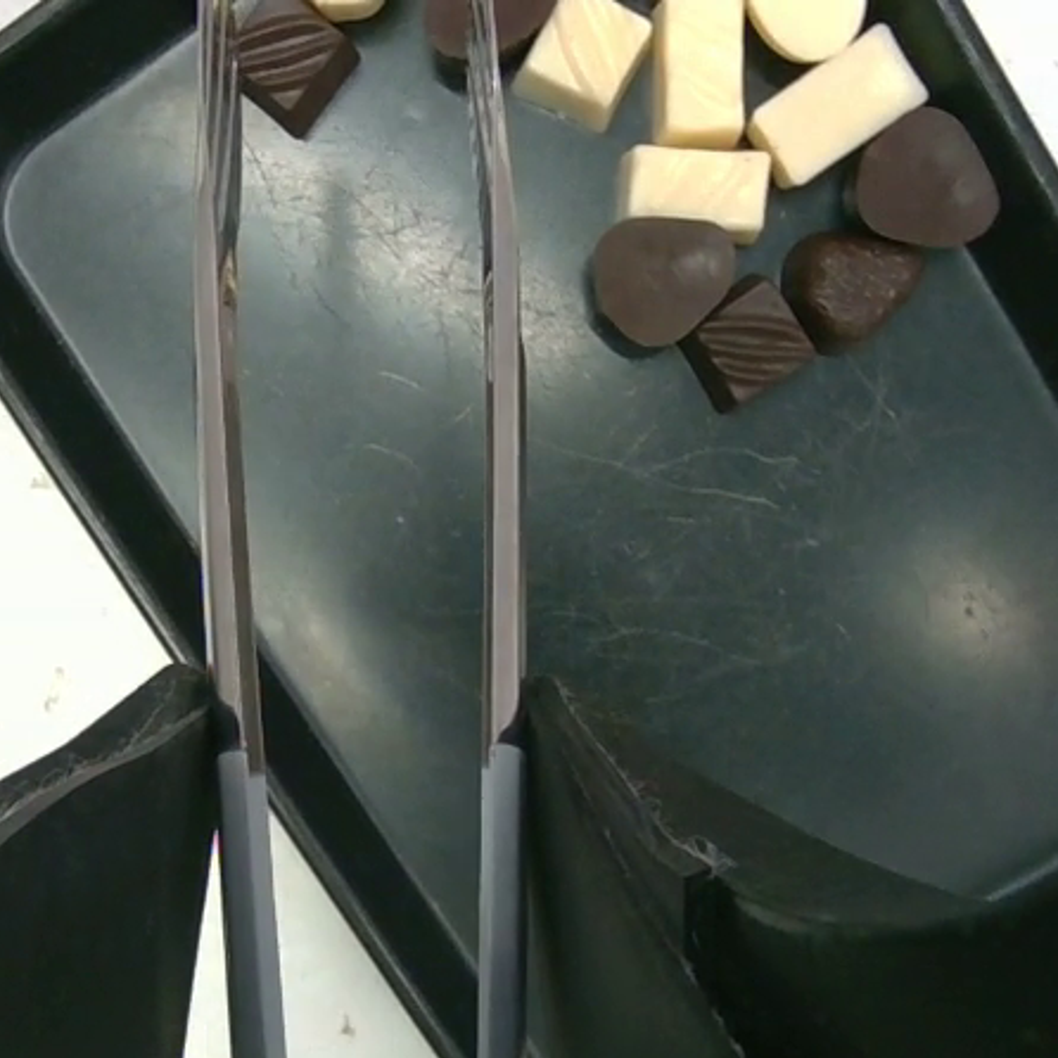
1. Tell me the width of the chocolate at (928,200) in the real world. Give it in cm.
3.1 centimetres.
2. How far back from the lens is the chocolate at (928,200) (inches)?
9.6 inches.
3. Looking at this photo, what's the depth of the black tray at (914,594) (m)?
0.271 metres.
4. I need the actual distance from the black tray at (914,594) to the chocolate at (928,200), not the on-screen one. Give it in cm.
9.9 centimetres.
